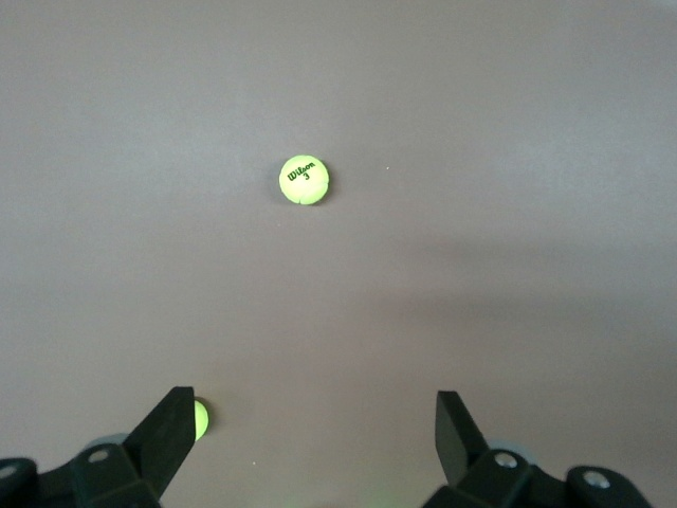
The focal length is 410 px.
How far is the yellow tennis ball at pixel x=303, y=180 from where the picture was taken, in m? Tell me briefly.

Around 0.554 metres.

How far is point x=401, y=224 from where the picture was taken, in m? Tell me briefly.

Around 0.621 metres.

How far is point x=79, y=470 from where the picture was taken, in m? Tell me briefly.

Around 0.109 metres.

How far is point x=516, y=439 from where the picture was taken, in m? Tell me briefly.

Around 0.673 metres.

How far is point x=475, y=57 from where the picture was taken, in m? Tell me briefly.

Around 0.583 metres.

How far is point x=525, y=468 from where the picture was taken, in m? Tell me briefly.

Around 0.102 metres.

